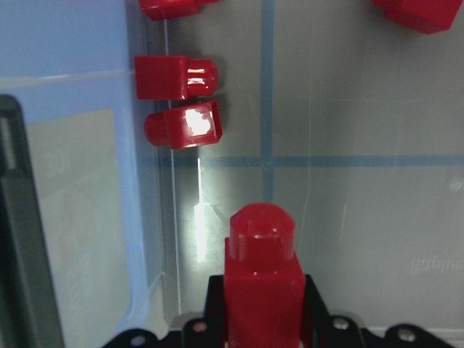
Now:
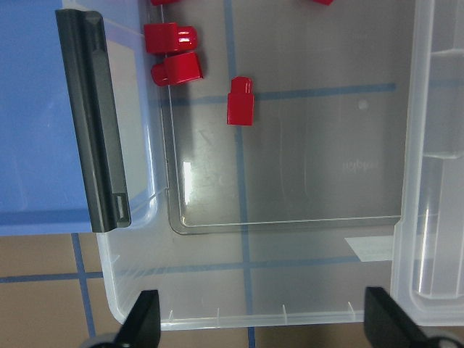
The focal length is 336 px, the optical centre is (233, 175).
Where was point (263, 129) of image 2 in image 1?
[304, 207]
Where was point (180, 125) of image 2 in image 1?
[186, 195]
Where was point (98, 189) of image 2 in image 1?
out of view
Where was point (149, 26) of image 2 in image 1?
[143, 59]
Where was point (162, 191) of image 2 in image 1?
[155, 281]
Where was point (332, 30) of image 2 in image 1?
[425, 72]
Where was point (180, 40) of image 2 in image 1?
[190, 81]
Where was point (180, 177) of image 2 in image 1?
[181, 262]
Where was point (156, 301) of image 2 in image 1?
on the gripper
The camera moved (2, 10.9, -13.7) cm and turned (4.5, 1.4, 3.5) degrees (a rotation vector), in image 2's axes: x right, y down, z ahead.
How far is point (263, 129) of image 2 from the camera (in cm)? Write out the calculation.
In image 1: (304, 207)
Lens distortion: small
With the camera's turn undone = (304, 207) rotated by (-4.5, -1.4, -3.5) degrees = (299, 229)
Shift in y = 229 - 129 = 100 px
Pixels from centre = 229 - 175 = 54 px
Depth = (focal length * move down - pixels from centre * move ahead) / shift = (336 * 10.9 - 54 * (-13.7)) / 100 = (3662.4 - (-739.8)) / 100 = 4402.2 / 100 = 44.0 cm
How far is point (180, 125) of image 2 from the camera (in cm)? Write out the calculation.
In image 1: (186, 195)
Lens distortion: small
With the camera's turn undone = (186, 195) rotated by (-4.5, -1.4, -3.5) degrees = (179, 225)
Shift in y = 225 - 125 = 100 px
Pixels from centre = 225 - 175 = 50 px
Depth = (focal length * move down - pixels from centre * move ahead) / shift = (336 * 10.9 - 50 * (-13.7)) / 100 = (3662.4 - (-685)) / 100 = 4347.4 / 100 = 43.5 cm
